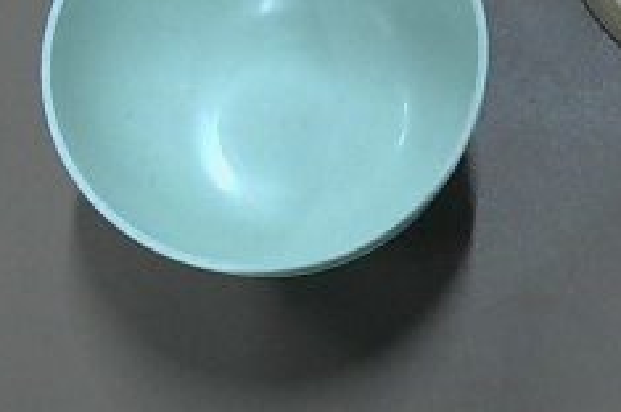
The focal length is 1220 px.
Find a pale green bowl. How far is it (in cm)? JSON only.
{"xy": [268, 35], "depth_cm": 41.9}
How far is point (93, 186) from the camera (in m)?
0.363
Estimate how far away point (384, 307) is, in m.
0.409
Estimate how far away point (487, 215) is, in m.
0.413
